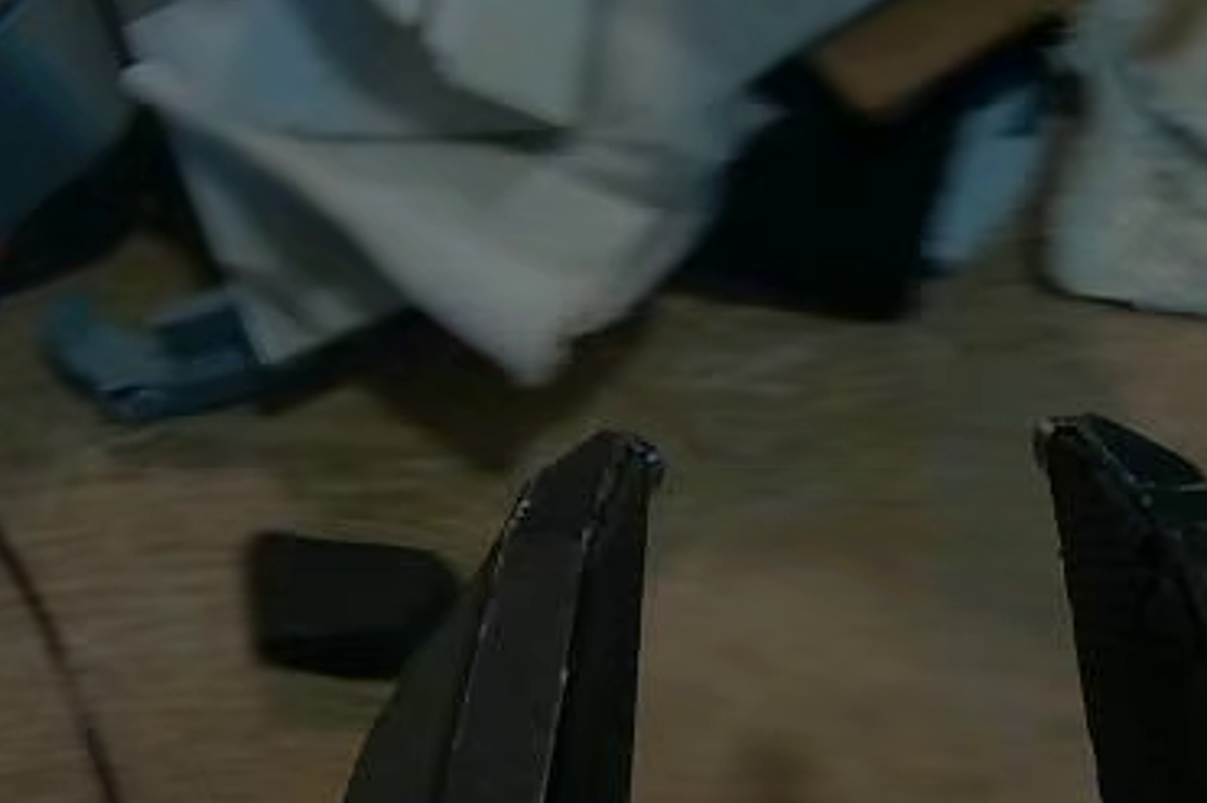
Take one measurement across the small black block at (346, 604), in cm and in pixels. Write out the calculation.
Physical span: about 2.1 cm
Endpoints: (338, 678), (355, 540)
Span in the image = sqrt((355 - 338)^2 + (678 - 540)^2) = 139 px
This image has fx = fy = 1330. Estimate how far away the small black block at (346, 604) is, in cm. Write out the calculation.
Depth = focal length * physical span / span in the image = 1330 * 2.1 / 139 = 20.1 cm
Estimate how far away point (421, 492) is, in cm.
22.9
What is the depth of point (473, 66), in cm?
22.1
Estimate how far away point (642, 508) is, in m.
0.107
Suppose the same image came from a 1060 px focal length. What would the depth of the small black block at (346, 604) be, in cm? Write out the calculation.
Depth = focal length * physical span / span in the image = 1060 * 2.1 / 139 = 16.0 cm
